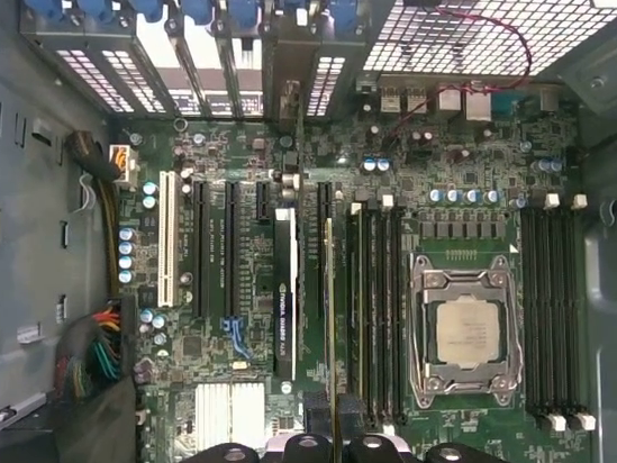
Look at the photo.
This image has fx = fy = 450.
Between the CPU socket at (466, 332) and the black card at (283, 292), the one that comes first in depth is the black card.
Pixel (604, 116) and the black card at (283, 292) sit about 24.2 centimetres from each other.
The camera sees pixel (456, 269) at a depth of 30.5 centimetres.
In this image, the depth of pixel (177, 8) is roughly 18.5 centimetres.
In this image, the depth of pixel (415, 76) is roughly 27.9 centimetres.
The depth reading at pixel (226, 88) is 25.1 centimetres.
